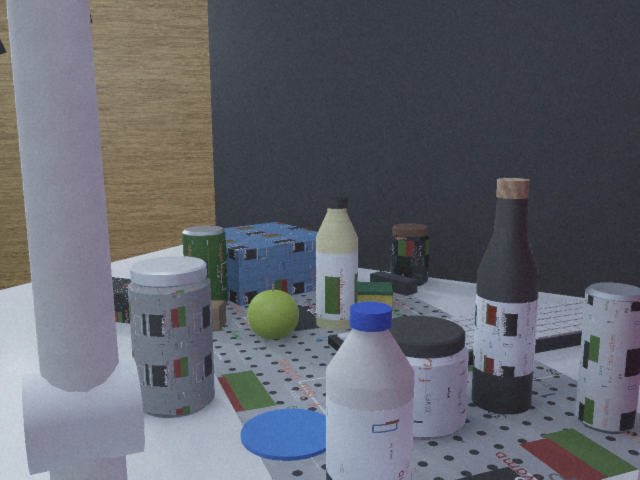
Operator: By what amount is the block seen at 398,282 deeper than the bottle seen at 506,308?
[A] 107 millimetres
[B] 441 millimetres
[C] 275 millimetres
[D] 171 millimetres
Robot: B
Operator: By what amount is the spot at pixel 285,260 deeper than the spot at pixel 86,206?
[A] 441 millimetres
[B] 658 millimetres
Robot: B
Operator: By what amount is the spot at pixel 289,17 deeper than the spot at pixel 420,390?
[A] 805 millimetres
[B] 469 millimetres
Robot: A
Operator: By what amount is the spot at pixel 214,294 deeper than the spot at pixel 538,364?
[A] 213 millimetres
[B] 405 millimetres
[C] 112 millimetres
[D] 769 millimetres
Robot: A
Operator: If you measured straight from the block seen at 398,282 to the bottle seen at 506,308 with a ruler, what would you get?
[A] 220 millimetres
[B] 896 millimetres
[C] 109 millimetres
[D] 444 millimetres
Robot: D
Operator: Give the 3D distance separating the spot at pixel 420,390 and the spot at pixel 86,206.
[A] 132 millimetres
[B] 211 millimetres
[C] 83 millimetres
[D] 336 millimetres
Robot: D
Operator: What is the true 3D distance from the spot at pixel 289,17 to the spot at pixel 77,175?
[A] 2299 millimetres
[B] 1102 millimetres
Robot: B
